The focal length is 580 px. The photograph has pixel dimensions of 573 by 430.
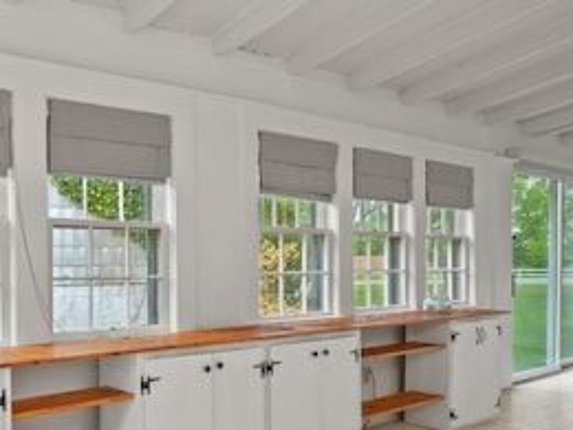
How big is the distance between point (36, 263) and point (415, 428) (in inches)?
149

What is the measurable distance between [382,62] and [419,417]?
10.1ft

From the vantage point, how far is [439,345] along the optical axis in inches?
217

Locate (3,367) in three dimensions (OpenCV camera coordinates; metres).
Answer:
(-1.32, 0.71, 2.46)

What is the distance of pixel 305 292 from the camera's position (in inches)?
202

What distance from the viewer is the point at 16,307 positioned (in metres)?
3.07

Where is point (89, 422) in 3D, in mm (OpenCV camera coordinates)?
(-1197, 1266, 3288)

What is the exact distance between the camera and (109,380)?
329 centimetres

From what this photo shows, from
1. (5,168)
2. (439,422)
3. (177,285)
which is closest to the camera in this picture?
(5,168)

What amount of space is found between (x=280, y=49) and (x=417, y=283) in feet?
8.85

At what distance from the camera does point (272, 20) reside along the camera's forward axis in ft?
13.0

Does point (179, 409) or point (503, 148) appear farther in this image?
point (503, 148)

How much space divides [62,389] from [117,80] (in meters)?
1.97

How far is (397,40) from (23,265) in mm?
3253

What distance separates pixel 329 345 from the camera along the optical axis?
4187 millimetres

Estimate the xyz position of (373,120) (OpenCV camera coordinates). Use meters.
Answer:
(0.70, -0.83, 5.81)

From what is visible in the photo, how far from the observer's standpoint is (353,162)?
5472mm

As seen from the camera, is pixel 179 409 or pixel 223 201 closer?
pixel 179 409

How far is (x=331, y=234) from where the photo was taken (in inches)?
208

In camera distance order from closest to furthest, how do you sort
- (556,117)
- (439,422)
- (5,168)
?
(5,168) → (439,422) → (556,117)

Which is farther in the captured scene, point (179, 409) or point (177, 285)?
point (177, 285)

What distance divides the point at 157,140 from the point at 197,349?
143 centimetres

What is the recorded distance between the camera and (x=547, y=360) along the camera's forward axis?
27.9 ft
